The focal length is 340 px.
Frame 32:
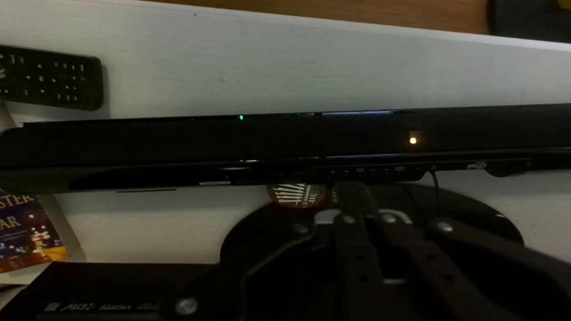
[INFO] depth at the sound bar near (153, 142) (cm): 33.3
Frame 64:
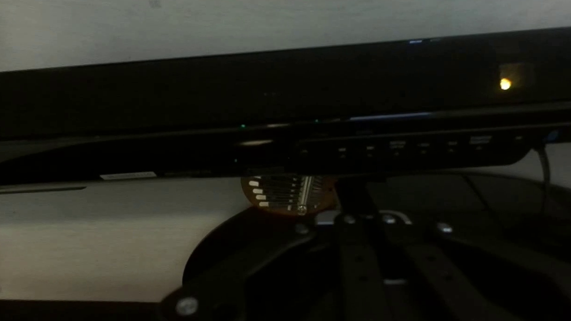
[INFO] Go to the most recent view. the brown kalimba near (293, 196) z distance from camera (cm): 23.0
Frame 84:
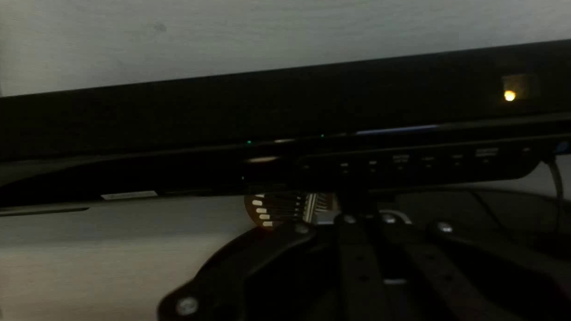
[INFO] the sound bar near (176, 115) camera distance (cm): 18.0
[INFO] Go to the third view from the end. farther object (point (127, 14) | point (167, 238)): point (167, 238)
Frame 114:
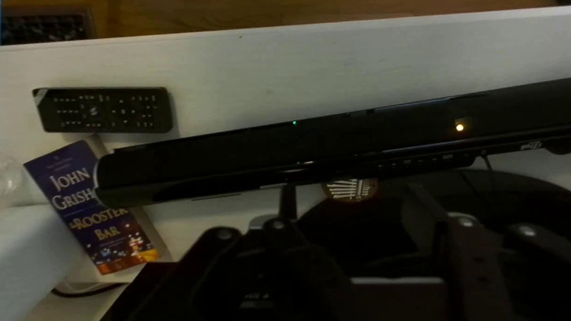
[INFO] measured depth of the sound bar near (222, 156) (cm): 37.7
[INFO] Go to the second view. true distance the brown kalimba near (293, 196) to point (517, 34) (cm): 15.8
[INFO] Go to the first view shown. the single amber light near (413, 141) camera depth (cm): 32.8
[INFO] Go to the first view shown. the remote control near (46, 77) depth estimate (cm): 35.0
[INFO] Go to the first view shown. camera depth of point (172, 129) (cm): 34.2
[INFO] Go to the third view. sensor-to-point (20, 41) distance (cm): 24.2
